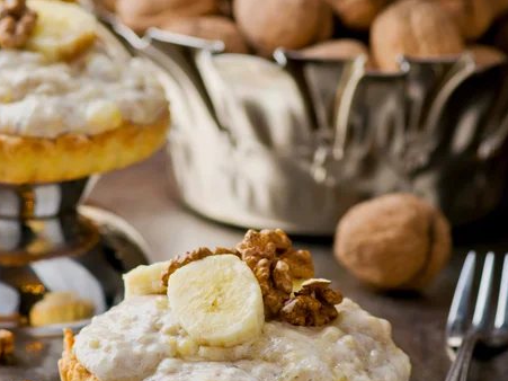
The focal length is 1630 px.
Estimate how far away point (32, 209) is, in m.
0.58
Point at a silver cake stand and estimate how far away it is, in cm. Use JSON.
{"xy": [10, 257], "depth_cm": 57.7}
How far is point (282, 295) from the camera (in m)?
0.49
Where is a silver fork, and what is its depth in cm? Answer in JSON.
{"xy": [465, 342], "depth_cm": 54.9}
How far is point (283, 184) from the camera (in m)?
0.65
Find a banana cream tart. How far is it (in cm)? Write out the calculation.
Position in the image: (235, 355)
Edge pixels: (63, 355), (408, 359)
Span in pixels = √((408 - 63)² + (359 - 355)²) = 345 px
Physical span ≈ 10.1 cm
Distance = focal length × physical span / span in pixels = 1630 × 10.1 / 345 = 47.7 cm
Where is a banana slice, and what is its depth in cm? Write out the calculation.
Position in the image: (217, 301)
Edge pixels: (175, 272), (260, 330)
Span in pixels = √((260 - 175)² + (330 - 272)²) = 103 px
Physical span ≈ 3.1 cm
Distance = focal length × physical span / span in pixels = 1630 × 3.1 / 103 = 49.1 cm
